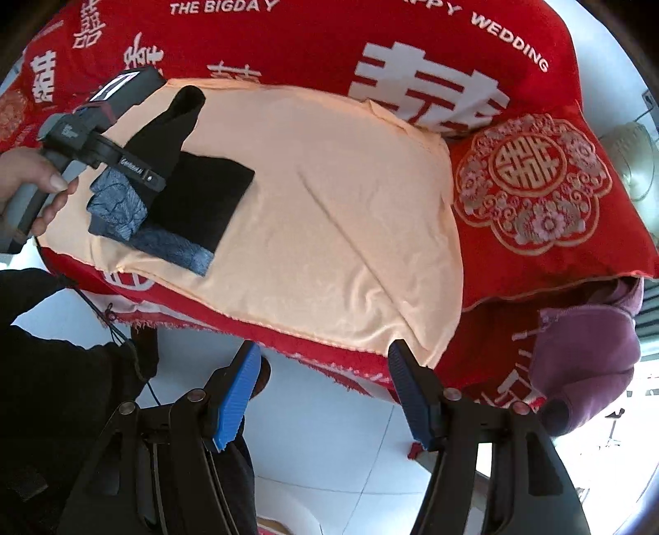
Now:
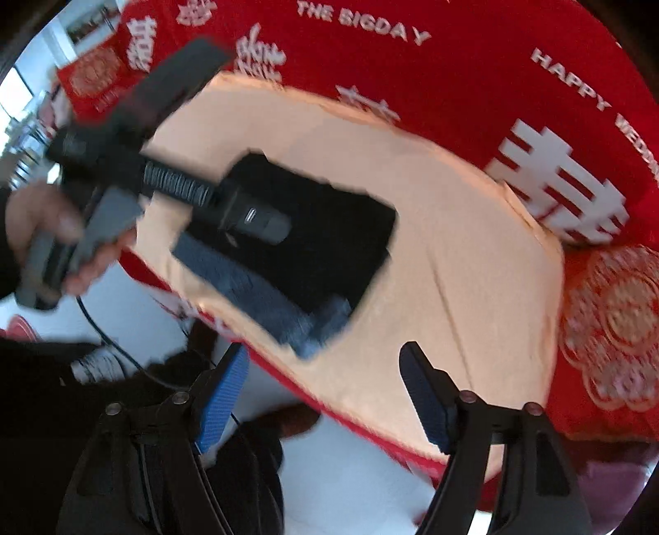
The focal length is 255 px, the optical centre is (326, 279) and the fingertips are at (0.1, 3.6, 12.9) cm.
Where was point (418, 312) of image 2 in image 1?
[296, 217]
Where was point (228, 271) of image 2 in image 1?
[133, 227]
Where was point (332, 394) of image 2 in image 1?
[235, 304]
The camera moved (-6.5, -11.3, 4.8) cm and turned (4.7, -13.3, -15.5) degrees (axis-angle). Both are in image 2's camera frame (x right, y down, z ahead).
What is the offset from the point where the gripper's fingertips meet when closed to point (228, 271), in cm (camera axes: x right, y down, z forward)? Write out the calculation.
Same point in image 1: (133, 227)
Lens distortion: too large to triangulate
Depth ≈ 33.3 cm
Right of the camera ≈ -13.5 cm
Down from the camera ≈ -1.0 cm
Offset = (right, down, depth) − fingertips = (-13.5, -1.0, 33.3) − (0.1, 3.6, 12.9) = (-13.6, -4.6, 20.4) cm
Would closing now pinch that exact spot? no
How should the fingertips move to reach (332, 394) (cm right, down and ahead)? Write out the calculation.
Same point in image 1: (235, 304)
Lens distortion: too large to triangulate
Depth ≈ 31.8 cm
Right of the camera ≈ 0.8 cm
Down from the camera ≈ 15.5 cm
Offset = (right, down, depth) − fingertips = (0.8, 15.5, 31.8) − (0.1, 3.6, 12.9) = (0.7, 11.9, 18.9) cm
Would closing now pinch that exact spot? no
